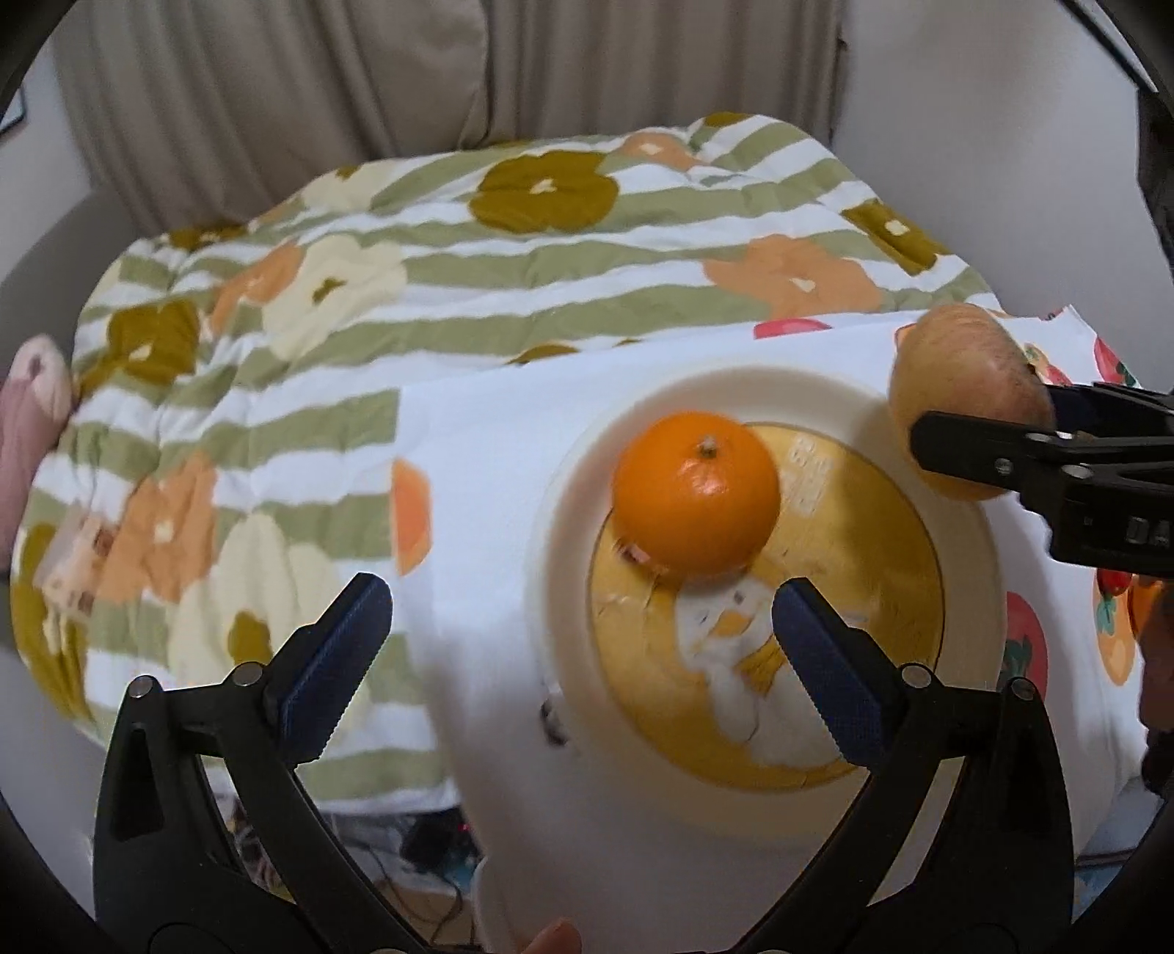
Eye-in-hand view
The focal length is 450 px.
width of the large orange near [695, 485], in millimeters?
That'd be about 57 millimeters.

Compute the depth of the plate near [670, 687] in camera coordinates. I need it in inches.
It's about 5.6 inches away.

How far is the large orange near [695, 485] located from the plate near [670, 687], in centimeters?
My estimate is 7.4 centimeters.

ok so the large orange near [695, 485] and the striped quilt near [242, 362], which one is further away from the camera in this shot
The striped quilt is deeper.

